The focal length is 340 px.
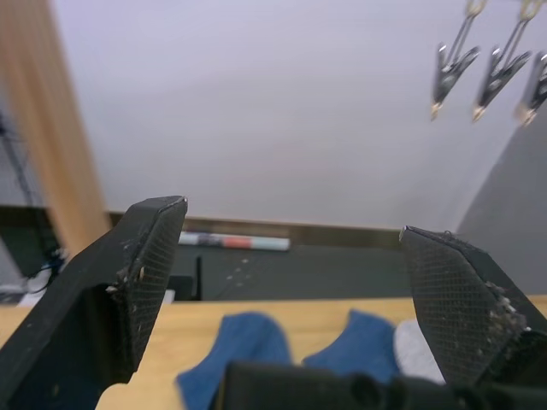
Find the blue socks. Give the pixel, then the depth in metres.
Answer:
[249,342], 0.298 metres

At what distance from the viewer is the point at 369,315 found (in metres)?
0.31

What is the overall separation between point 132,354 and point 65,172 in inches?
8.95

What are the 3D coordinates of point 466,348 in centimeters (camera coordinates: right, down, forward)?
(4.2, 3.1, 7.1)

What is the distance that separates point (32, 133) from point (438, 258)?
0.837 feet

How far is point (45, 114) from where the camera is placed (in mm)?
229

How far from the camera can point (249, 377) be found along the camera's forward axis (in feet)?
0.17

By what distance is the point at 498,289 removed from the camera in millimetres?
67

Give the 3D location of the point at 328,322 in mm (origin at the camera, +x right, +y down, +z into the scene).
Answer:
(52, 111, 316)

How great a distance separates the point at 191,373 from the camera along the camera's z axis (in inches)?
11.52

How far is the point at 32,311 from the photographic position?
2.41 inches

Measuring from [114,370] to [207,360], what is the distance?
0.26 meters

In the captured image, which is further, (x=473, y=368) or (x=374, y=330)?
(x=374, y=330)

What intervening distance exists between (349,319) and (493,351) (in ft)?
0.85

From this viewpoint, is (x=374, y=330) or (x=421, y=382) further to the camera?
(x=374, y=330)

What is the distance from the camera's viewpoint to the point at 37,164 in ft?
0.76

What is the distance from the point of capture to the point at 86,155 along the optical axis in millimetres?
265

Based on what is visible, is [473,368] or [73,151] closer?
[473,368]
